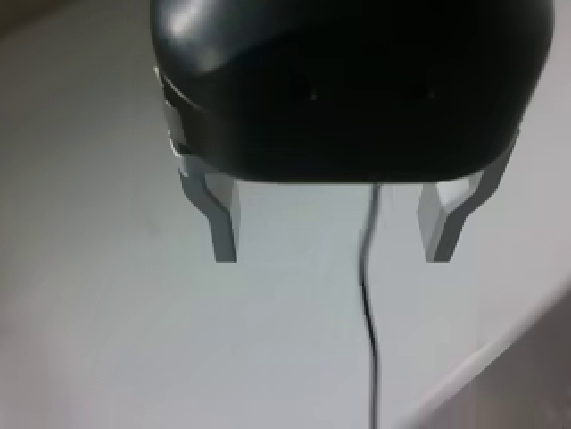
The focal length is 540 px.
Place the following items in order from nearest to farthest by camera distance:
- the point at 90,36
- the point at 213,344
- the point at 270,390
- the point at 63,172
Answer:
the point at 270,390
the point at 213,344
the point at 63,172
the point at 90,36

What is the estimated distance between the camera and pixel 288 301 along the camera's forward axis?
1136mm

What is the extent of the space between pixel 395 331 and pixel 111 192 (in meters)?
0.83

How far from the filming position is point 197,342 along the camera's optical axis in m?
1.12

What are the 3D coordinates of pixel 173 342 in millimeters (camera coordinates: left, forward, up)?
(232, 1125, -266)

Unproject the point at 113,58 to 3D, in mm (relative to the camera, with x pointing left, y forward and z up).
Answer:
(568, 1818, 515)

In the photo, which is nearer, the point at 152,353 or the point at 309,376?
the point at 309,376

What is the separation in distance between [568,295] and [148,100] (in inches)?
58.42

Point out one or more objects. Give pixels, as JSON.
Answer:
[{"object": "thin dark cord", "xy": [368, 313]}]

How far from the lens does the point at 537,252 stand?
1.02 metres

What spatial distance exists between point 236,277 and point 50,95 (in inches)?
38.51

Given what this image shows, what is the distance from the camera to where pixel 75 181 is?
147.4 centimetres

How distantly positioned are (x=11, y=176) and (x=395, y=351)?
1.16 meters

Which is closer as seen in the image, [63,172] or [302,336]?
[302,336]

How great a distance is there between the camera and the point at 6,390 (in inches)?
43.75

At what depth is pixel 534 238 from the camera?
3.391 ft

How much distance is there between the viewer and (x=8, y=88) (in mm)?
1794

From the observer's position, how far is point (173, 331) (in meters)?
1.14
